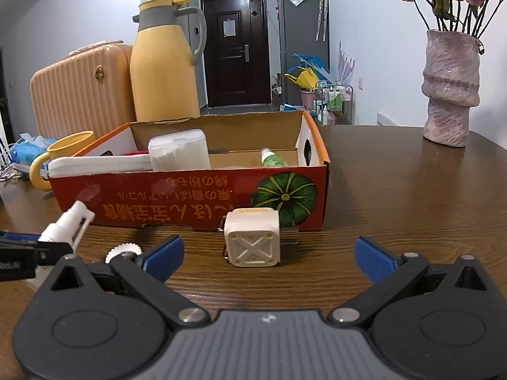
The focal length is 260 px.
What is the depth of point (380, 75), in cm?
133.8
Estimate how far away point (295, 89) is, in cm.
288.4
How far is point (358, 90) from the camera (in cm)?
178.0
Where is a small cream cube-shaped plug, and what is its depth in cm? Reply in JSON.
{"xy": [252, 237], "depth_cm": 19.8}
